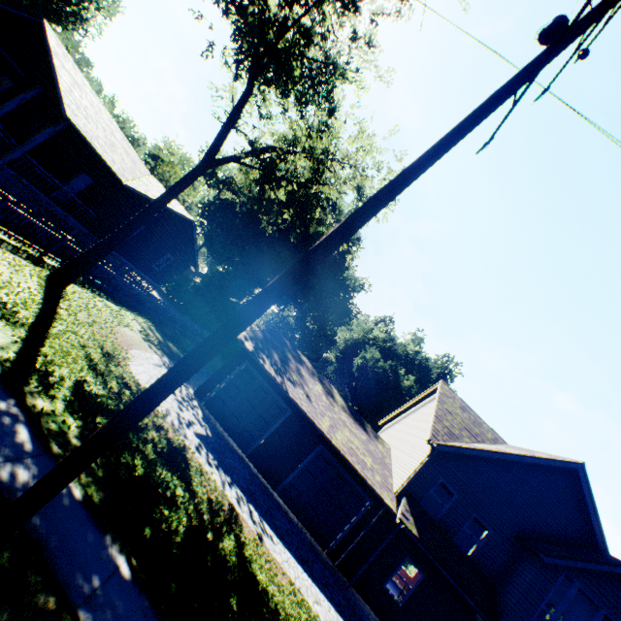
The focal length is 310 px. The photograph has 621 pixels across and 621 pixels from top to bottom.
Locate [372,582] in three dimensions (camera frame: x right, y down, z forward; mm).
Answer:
(2679, 11834, 13500)

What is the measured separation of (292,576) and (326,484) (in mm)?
5204

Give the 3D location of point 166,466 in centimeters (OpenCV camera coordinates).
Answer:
(-382, 413, 824)

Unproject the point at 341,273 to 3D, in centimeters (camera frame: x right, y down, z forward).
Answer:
(459, -561, 4666)

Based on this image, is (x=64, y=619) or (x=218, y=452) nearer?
(x=64, y=619)

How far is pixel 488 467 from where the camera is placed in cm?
1482

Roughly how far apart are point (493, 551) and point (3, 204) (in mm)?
23204

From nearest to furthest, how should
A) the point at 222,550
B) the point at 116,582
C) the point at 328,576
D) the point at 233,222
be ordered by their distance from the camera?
the point at 116,582
the point at 222,550
the point at 328,576
the point at 233,222

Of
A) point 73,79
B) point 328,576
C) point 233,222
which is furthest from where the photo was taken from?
point 233,222

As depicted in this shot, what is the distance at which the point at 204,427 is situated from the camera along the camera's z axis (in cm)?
1305

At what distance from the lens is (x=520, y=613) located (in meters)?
12.3

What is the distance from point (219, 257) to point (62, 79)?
85.5 ft

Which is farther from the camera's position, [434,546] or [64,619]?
[434,546]

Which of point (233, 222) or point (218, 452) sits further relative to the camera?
point (233, 222)

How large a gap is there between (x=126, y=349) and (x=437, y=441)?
14.4 metres

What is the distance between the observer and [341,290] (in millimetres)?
45125

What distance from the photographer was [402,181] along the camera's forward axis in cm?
369

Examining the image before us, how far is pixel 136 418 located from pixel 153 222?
22120mm

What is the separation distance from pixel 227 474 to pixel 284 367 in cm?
627

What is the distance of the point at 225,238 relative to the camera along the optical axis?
38000mm

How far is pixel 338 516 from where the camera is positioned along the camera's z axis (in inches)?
559

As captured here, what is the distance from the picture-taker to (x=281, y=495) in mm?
14406

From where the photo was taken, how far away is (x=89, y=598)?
410 centimetres
